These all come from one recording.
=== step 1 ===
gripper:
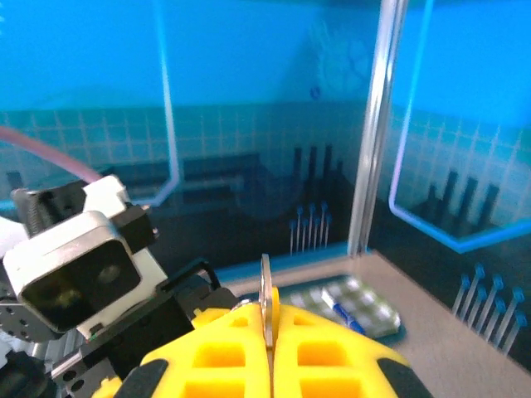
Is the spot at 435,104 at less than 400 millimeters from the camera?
nope
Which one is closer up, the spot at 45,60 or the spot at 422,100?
The spot at 45,60, by the look of it.
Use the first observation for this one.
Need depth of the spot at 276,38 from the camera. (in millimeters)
665 millimeters, roughly.
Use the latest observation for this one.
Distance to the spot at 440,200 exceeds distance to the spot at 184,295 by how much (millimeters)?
Close to 520 millimeters.
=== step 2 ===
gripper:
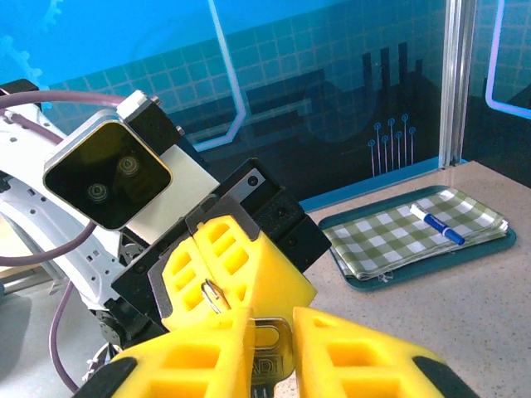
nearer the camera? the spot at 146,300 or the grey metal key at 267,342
The grey metal key at 267,342 is in front.
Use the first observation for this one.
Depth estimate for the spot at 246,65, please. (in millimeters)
Estimated at 663 millimeters.
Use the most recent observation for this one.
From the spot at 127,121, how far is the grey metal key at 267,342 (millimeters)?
It comes to 112 millimeters.
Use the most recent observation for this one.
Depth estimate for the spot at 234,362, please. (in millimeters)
Roughly 64 millimeters from the viewpoint.
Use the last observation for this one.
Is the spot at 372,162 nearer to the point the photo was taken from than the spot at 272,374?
nope
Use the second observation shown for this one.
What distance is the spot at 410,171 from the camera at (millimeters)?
Maybe 861 millimeters.
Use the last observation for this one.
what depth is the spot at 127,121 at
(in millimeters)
Its depth is about 145 millimeters.
